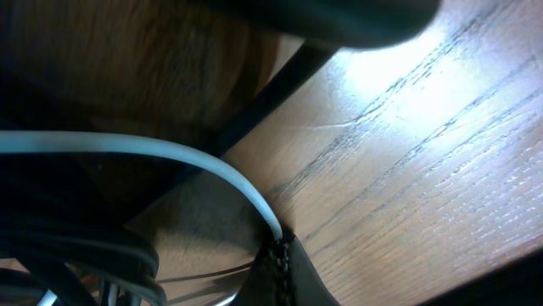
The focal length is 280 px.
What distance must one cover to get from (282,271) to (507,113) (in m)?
0.07

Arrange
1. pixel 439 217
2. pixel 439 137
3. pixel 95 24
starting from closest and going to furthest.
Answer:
pixel 95 24, pixel 439 137, pixel 439 217

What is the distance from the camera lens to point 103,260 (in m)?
0.07

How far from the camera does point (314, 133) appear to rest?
0.06 meters

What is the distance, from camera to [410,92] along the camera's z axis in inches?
2.24

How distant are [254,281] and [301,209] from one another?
0.03 metres

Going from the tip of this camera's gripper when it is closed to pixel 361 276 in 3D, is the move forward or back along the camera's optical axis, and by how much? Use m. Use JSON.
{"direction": "forward", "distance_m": 0.028}

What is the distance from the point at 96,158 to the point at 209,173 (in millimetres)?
25

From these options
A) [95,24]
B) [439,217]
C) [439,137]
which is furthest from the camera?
[439,217]

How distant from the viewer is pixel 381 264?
11.7cm

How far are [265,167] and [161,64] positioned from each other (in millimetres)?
32

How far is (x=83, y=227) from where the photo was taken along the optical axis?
6.8 cm

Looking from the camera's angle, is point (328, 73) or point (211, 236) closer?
point (328, 73)

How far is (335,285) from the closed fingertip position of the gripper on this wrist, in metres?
0.05

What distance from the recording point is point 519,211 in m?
0.10

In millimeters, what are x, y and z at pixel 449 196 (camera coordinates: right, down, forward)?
(58, 14, 87)

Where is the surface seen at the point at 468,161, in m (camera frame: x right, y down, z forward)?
(0.055, 0.003, 0.075)

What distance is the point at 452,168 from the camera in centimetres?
7.7

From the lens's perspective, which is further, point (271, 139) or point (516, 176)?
point (516, 176)

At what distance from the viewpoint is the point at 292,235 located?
88mm

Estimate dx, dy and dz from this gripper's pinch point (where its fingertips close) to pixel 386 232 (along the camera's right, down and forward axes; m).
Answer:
(0.042, -0.006, 0.003)

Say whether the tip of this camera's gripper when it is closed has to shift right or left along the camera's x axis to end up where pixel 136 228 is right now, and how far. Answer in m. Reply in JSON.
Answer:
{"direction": "left", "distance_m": 0.038}

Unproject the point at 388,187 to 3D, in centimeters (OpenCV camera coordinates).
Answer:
(3.4, 1.0, 7.9)

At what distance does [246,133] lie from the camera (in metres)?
0.06

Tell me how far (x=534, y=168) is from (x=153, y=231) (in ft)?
0.38

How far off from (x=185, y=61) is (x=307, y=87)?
0.02 metres

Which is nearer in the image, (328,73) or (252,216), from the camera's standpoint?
(328,73)
